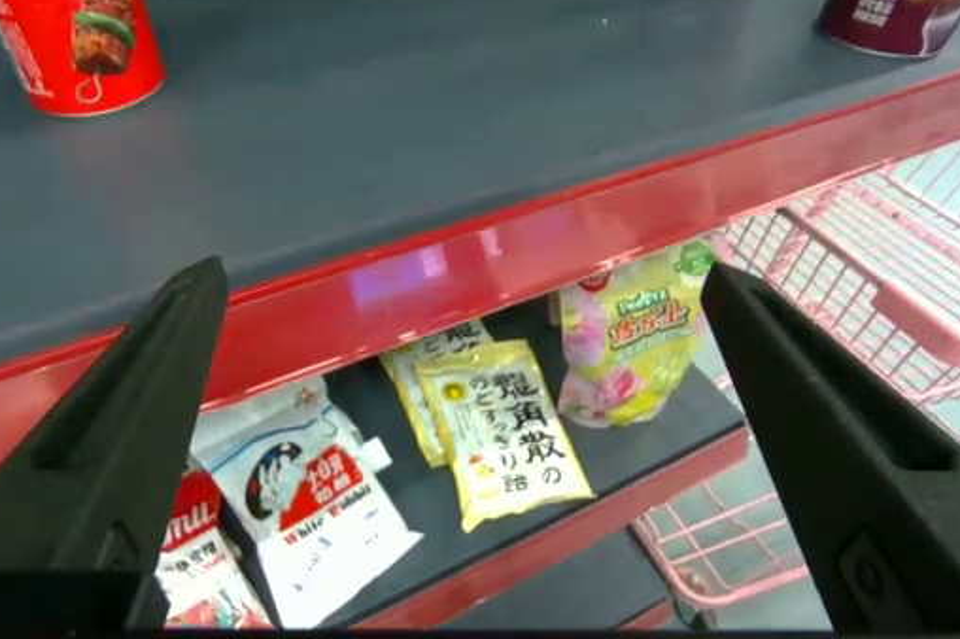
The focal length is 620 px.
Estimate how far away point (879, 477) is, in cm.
7.6
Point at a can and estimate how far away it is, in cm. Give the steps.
Position in the image: (65, 6)
Edge pixels: (4, 45), (143, 1)
Apparent size = sqrt((143 - 4)**2 + (45 - 1)**2) = 146 px
True size ~ 6.4 cm
Distance = focal length * true size / apparent size = 620 * 6.4 / 146 = 27.2 cm
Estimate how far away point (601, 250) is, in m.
0.275
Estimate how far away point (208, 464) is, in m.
0.575
